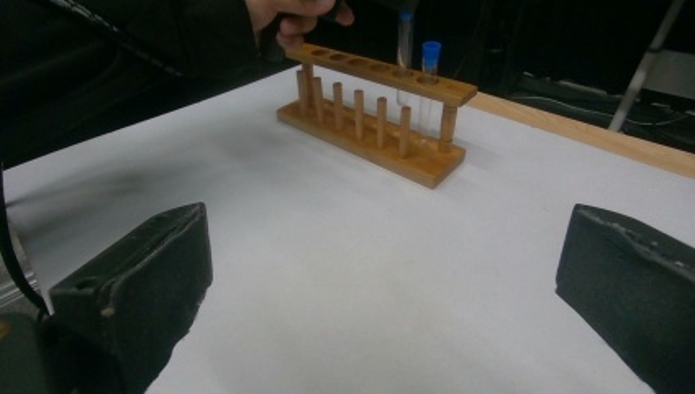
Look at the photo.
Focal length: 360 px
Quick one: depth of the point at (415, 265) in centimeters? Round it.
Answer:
About 29 centimeters.
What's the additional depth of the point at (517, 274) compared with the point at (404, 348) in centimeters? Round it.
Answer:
About 4 centimeters.
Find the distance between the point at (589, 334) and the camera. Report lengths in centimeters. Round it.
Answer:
About 24 centimeters.
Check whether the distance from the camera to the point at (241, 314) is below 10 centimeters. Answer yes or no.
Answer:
No.
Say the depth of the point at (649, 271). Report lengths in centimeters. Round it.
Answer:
About 6 centimeters.
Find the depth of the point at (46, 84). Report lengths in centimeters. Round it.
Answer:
About 27 centimeters.
